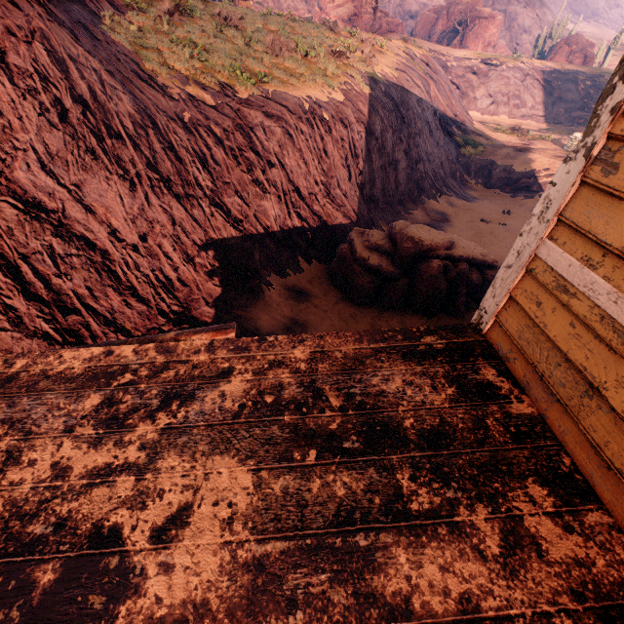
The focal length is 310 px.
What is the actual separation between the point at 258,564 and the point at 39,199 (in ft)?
26.0

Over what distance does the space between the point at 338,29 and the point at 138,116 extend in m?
17.4

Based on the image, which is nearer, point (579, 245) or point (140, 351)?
point (579, 245)

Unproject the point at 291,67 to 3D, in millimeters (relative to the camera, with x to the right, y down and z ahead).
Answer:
(-831, -9687, 12375)

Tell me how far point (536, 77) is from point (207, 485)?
49947 millimetres

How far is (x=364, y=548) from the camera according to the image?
142 centimetres

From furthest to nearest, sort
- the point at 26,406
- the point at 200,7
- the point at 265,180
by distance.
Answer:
1. the point at 200,7
2. the point at 265,180
3. the point at 26,406

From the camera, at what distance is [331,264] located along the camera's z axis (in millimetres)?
10008

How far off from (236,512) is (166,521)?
337mm

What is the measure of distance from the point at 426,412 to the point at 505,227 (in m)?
16.9

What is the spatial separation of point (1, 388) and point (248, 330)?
606 cm

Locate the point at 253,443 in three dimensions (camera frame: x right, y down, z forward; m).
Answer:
(-0.34, 0.76, 1.80)

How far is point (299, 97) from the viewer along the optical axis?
11.0 meters

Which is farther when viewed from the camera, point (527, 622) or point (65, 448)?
point (65, 448)

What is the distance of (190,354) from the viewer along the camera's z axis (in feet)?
7.70

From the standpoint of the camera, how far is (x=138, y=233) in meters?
7.48

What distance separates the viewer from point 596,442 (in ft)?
5.18

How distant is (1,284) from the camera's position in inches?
233

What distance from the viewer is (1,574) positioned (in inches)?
53.9

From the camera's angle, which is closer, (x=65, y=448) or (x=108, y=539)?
(x=108, y=539)

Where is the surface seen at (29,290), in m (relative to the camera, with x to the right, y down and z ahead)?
(-5.56, -0.43, 6.14)

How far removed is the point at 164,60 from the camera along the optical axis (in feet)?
31.3

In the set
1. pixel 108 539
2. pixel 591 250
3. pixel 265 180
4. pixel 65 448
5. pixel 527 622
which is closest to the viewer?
pixel 527 622
